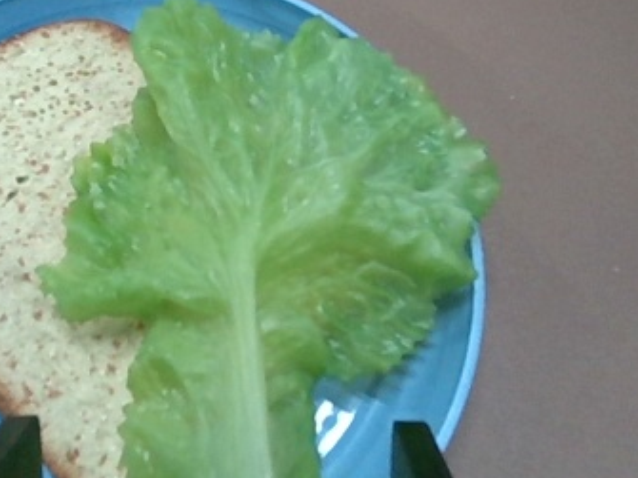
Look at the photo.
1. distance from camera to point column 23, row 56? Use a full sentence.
From the viewpoint of this photo, point column 23, row 56 is 22.3 centimeters away.
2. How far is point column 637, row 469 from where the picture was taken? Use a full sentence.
The camera depth at point column 637, row 469 is 22.4 centimeters.
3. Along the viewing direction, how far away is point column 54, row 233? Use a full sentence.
In this image, the depth of point column 54, row 233 is roughly 20.2 centimeters.
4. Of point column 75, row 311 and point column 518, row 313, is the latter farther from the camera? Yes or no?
yes
